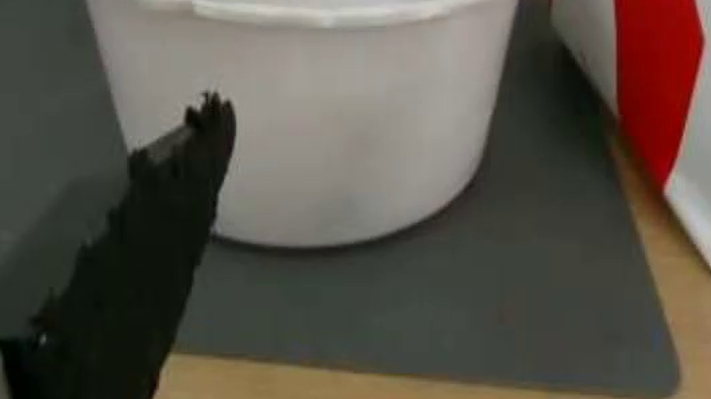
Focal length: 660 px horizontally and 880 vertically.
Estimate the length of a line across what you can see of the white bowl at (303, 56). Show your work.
Actual size ≈ 17.3 cm
Edge pixels: (99, 47), (502, 66)
Size in pixels = √((502 - 99)² + (66 - 47)²) = 403 px
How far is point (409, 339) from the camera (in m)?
0.266
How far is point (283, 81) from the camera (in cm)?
25.1
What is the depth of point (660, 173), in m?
0.340
